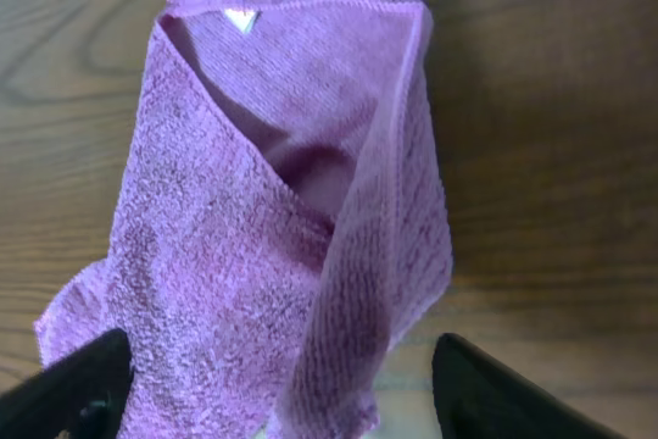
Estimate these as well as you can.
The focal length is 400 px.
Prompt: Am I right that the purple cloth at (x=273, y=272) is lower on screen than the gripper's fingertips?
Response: No.

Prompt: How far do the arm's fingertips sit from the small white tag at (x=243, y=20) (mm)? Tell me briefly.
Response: Something like 178 mm.

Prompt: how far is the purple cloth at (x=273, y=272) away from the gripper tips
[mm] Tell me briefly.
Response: 60 mm.

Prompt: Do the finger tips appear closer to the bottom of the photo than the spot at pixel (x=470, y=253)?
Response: Yes.

